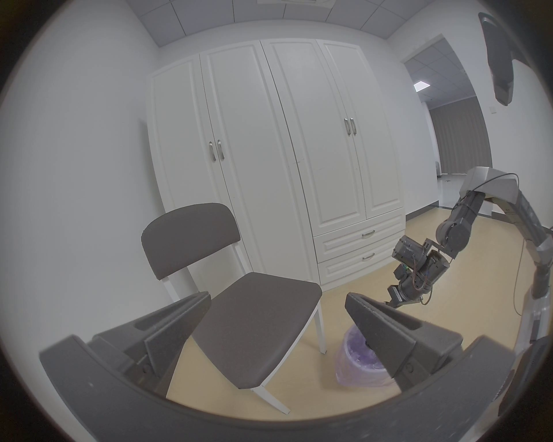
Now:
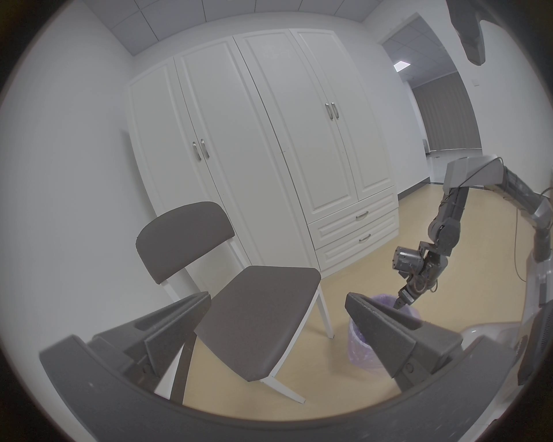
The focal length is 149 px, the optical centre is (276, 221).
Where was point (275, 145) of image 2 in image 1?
[291, 155]
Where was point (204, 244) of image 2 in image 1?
[209, 245]
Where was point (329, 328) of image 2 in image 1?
[322, 343]
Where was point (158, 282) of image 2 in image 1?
[159, 278]
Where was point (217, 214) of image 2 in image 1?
[226, 216]
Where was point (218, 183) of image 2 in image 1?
[230, 185]
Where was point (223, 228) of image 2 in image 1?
[230, 231]
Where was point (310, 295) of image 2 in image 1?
[310, 310]
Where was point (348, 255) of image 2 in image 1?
[350, 271]
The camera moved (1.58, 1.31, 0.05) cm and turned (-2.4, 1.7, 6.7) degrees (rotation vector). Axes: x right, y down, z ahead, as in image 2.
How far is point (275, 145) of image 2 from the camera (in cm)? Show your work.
In image 1: (291, 155)
Lens distortion: too large to triangulate
Estimated depth ≈ 75.3 cm
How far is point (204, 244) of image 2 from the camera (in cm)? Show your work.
In image 1: (209, 245)
Lens distortion: small
Corrected for the turn = (209, 245) rotated by (2.4, -1.7, -6.7) degrees = (207, 247)
Parallax in x = 207 − 204 = 3 px, too small to triangulate
Estimated depth ≈ 55.0 cm
